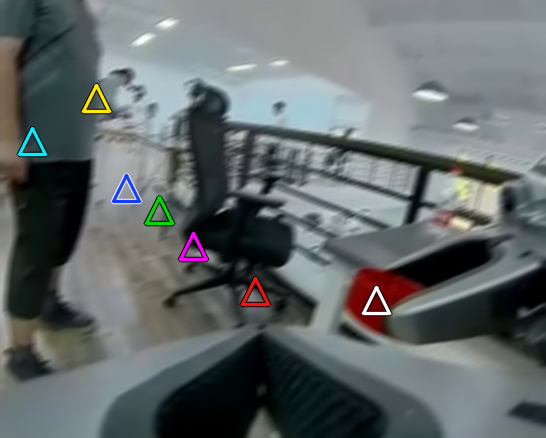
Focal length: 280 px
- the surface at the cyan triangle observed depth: 65cm
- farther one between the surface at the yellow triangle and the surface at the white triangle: the surface at the yellow triangle
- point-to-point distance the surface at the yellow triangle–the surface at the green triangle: 203cm
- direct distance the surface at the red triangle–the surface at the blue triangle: 241cm
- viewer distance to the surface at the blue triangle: 323cm
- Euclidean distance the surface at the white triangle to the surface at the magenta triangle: 126cm
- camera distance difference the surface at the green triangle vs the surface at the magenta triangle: 139cm
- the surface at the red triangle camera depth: 176cm
